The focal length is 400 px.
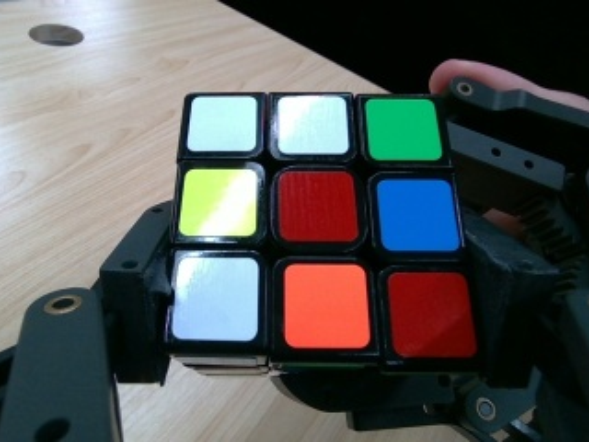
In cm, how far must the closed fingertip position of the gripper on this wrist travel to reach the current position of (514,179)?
6.5

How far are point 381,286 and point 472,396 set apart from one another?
4.9cm

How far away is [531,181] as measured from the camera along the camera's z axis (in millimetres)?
120

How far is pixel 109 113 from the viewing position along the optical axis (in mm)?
316

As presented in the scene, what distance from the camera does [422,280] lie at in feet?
0.229

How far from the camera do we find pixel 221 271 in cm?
6.8

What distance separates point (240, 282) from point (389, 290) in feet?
0.083

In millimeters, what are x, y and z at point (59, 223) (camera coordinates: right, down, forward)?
(-142, 2, 230)

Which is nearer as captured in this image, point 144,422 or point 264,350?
point 264,350

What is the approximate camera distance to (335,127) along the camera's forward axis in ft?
0.263

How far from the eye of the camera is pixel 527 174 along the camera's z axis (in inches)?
4.72

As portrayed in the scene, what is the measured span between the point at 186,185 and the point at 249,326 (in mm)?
29

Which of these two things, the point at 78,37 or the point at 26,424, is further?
the point at 78,37

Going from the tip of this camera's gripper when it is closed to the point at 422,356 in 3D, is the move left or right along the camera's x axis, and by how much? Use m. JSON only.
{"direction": "right", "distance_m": 0.021}

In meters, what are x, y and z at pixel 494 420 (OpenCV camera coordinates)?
(0.046, 0.047, 0.096)

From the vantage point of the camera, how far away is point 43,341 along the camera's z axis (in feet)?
0.189

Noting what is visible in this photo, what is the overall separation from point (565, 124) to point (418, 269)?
88 millimetres

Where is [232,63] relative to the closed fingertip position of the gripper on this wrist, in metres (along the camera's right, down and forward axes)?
(-0.069, -0.174, 0.320)

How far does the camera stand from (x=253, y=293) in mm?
67

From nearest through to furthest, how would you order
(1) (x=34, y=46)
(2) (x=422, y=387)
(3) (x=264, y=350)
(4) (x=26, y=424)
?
(4) (x=26, y=424)
(3) (x=264, y=350)
(2) (x=422, y=387)
(1) (x=34, y=46)

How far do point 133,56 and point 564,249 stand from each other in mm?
399

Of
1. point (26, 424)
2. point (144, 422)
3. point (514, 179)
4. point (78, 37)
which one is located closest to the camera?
point (26, 424)

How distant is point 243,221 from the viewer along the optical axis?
7.0 cm

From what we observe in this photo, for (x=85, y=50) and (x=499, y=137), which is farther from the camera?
(x=85, y=50)

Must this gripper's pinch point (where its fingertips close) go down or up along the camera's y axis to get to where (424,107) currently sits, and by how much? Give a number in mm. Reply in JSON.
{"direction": "up", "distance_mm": 25}

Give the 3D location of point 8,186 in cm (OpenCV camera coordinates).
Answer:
(-18.0, -2.1, 23.7)

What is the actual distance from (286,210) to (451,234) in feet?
0.098
